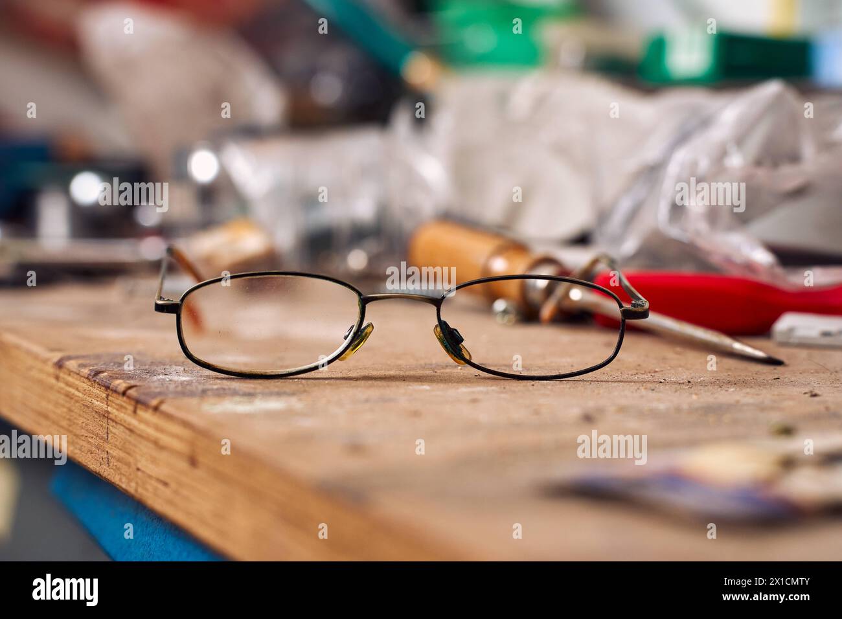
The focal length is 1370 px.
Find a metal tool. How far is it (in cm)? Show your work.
Location: (651, 322)
Opposite edges: (555, 290), (782, 362)
Size in the image = √((782 − 555)² + (362 − 290)²) = 238 px
Actual size ≈ 6.9 cm
Depth = focal length × actual size / size in the image = 1370 × 6.9 / 238 = 39.7 cm
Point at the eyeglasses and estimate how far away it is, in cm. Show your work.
Location: (340, 327)
Opposite edges: (155, 307), (643, 318)
Size in the image = √((643 − 155)² + (318 − 307)²) = 488 px
Actual size ≈ 14.3 cm
Depth = focal length × actual size / size in the image = 1370 × 14.3 / 488 = 40.1 cm
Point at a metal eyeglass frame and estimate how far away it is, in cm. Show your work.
Location: (364, 300)
Opposite edges: (155, 310), (647, 316)
Size in the image = √((647 − 155)² + (316 − 310)²) = 492 px
Actual size ≈ 13.1 cm
Depth = focal length × actual size / size in the image = 1370 × 13.1 / 492 = 36.5 cm
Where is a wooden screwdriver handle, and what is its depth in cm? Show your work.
Location: (478, 258)
Opposite edges: (409, 239), (561, 269)
Size in the image = √((561 − 409)² + (269 − 239)²) = 155 px
Actual size ≈ 5.6 cm
Depth = focal length × actual size / size in the image = 1370 × 5.6 / 155 = 49.5 cm
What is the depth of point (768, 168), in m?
0.480
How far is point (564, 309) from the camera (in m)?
0.451
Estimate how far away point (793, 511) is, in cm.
25.6
